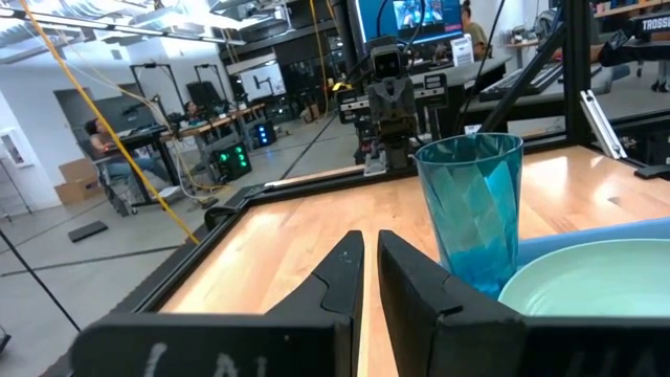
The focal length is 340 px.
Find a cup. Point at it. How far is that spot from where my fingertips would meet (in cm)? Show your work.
Where the fingertips would meet: pixel (368, 251), depth ≈ 11.0 cm
Cup: pixel (468, 163), depth ≈ 26.3 cm
Forward = object depth − fingertip depth = 26.3 − 11.0 = 15.3 cm
Right of the fingertips ≈ 9.2 cm
Down from the fingertips ≈ -4.1 cm
Distance = √(forward² + right² + down²) = √(15.3² + 9.2² + (-4.1)²) = 18.3 cm
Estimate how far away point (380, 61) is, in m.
0.58
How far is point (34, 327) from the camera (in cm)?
233.8
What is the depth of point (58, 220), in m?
5.15
